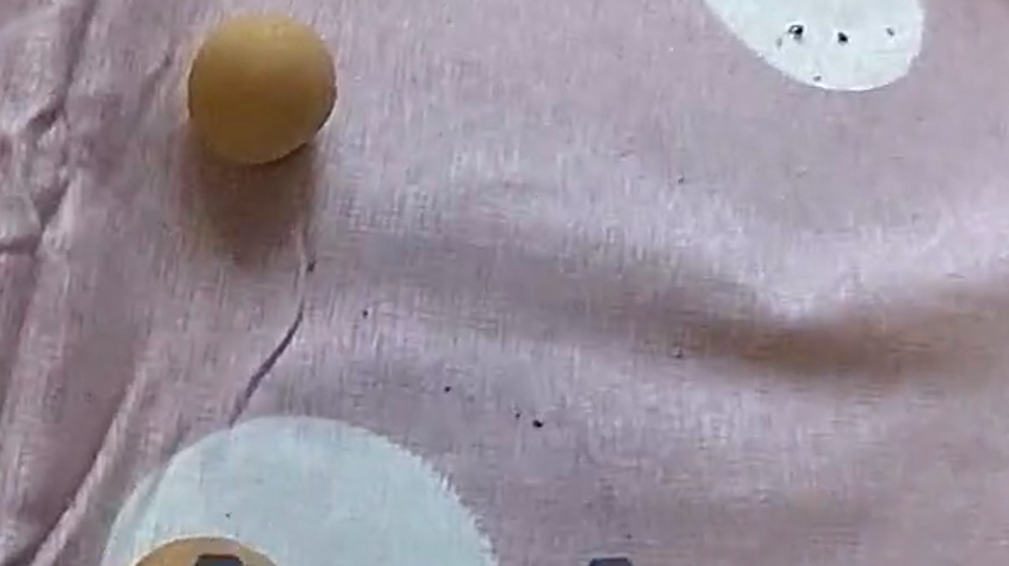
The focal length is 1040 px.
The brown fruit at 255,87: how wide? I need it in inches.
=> The real width of the brown fruit at 255,87 is roughly 1.0 in.
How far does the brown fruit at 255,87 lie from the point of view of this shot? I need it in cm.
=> In this image, the depth of the brown fruit at 255,87 is roughly 16.8 cm.
